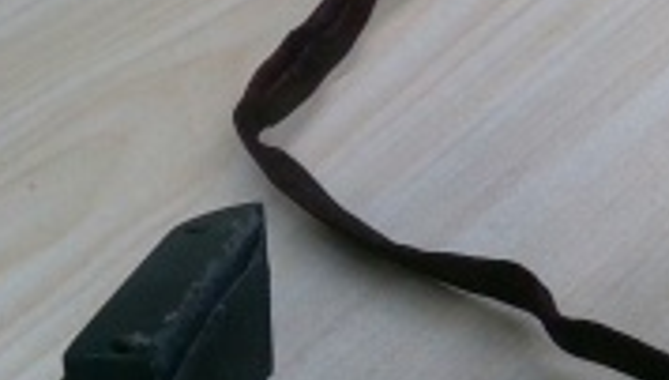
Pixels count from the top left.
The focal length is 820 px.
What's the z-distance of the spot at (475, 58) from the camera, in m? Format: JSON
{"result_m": 0.167}
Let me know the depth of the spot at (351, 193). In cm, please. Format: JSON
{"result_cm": 15.6}
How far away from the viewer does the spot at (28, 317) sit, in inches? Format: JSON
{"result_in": 6.1}
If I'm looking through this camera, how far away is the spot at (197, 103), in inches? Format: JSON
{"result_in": 6.8}
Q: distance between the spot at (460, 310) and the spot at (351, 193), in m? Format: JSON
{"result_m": 0.031}
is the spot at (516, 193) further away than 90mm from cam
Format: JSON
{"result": true}
